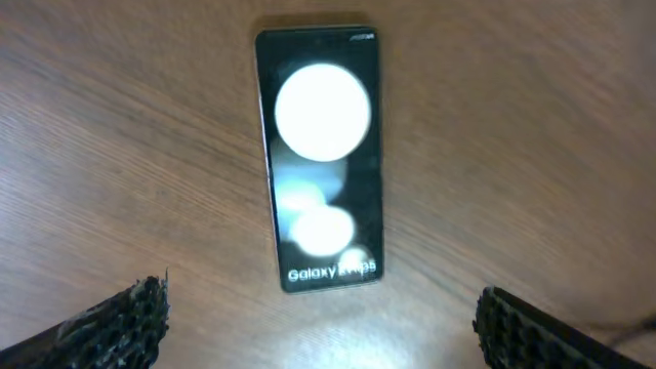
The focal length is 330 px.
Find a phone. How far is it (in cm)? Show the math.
Pixel: (318, 62)
Edges: (315, 28), (329, 287)
Size in pixels = √((329 - 315)² + (287 - 28)²) = 259 px
Physical size ≈ 16.0 cm
Distance = focal length × physical size / size in pixels = 330 × 16.0 / 259 = 20.4 cm
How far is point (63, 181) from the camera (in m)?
0.189
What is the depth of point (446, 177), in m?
0.222
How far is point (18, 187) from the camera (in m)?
0.186
